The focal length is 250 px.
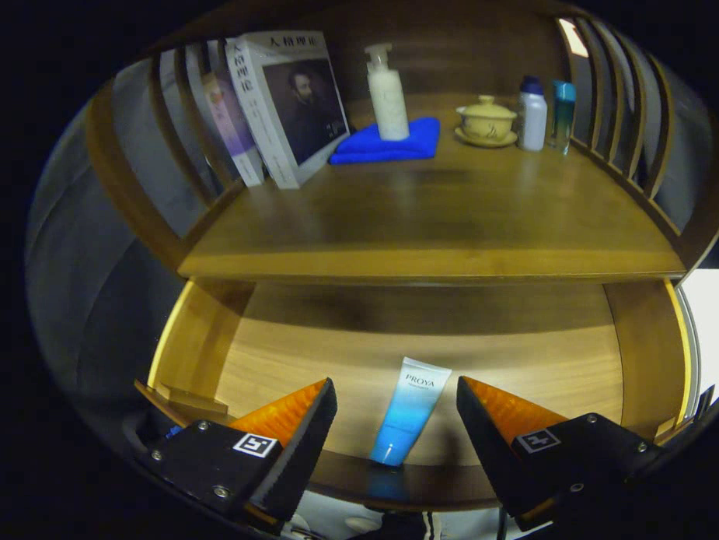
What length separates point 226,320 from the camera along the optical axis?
0.305 m

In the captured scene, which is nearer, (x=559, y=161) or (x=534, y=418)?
(x=534, y=418)

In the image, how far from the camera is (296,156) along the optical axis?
26.8 centimetres

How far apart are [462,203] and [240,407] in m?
0.355

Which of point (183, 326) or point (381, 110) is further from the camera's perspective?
point (381, 110)

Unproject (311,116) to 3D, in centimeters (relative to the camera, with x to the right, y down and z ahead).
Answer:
(-6.9, -22.5, 26.7)

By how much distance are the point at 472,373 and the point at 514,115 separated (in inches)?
14.21

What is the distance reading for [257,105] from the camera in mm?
200

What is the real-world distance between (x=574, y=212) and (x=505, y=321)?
0.150m

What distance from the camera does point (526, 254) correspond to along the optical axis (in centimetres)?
14.5

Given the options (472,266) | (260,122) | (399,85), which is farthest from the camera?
(399,85)

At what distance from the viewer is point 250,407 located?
9.64 inches

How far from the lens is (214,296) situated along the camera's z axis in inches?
11.20

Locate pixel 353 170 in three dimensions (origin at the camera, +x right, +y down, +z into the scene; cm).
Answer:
(-1.1, -13.9, 28.8)

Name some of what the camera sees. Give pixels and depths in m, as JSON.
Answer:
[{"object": "wooden drawer", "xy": [275, 359], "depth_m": 0.281}, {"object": "teal bottle", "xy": [562, 114], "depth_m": 0.195}, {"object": "yellow lidded cup", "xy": [486, 120], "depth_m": 0.232}, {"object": "blue-and-white tube", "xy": [409, 409], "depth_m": 0.199}, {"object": "countertop stand books", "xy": [287, 102], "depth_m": 0.224}, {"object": "folded blue cloth", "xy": [392, 149], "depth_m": 0.279}]

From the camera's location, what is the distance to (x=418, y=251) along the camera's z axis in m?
0.170

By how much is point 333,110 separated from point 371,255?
28.8cm

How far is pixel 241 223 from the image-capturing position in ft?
0.879
